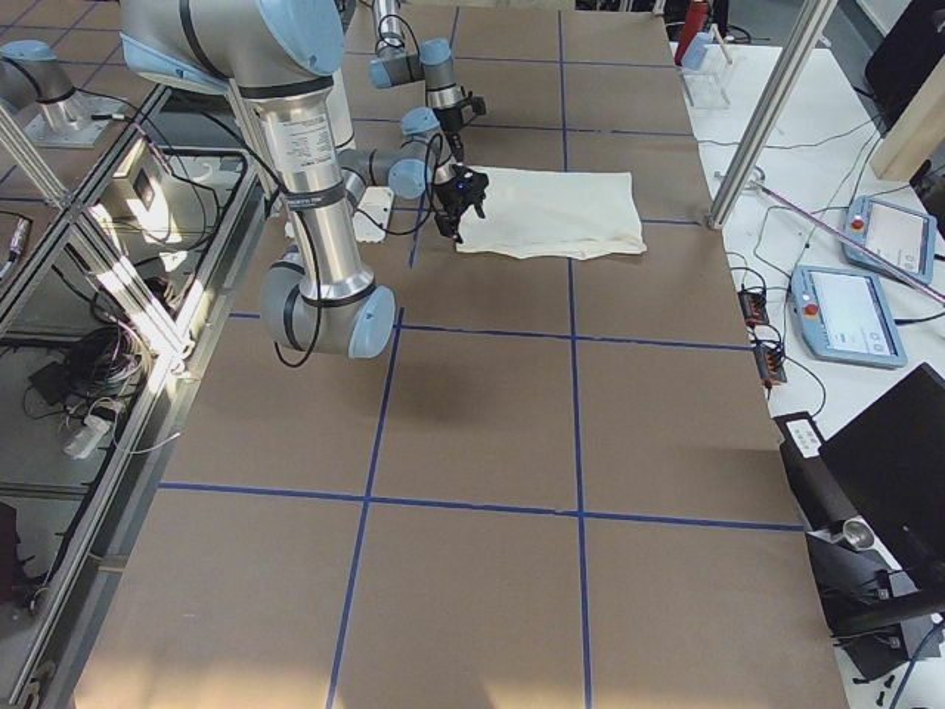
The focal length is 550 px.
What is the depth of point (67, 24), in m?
2.114
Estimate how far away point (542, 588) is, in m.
0.933
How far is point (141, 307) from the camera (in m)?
1.891
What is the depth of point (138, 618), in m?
0.906
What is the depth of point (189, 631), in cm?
89.3
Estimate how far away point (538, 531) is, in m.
0.987
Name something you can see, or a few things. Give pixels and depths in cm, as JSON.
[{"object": "pink reach grabber stick", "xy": [758, 183], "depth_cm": 168.5}, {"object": "aluminium frame post", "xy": [806, 28], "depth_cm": 101.9}, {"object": "black laptop monitor", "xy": [888, 463], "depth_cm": 86.6}, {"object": "red cylindrical bottle", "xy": [694, 22], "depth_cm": 198.1}, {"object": "blue plastic cup", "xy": [694, 50], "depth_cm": 194.1}]
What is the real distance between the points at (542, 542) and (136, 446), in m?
1.591
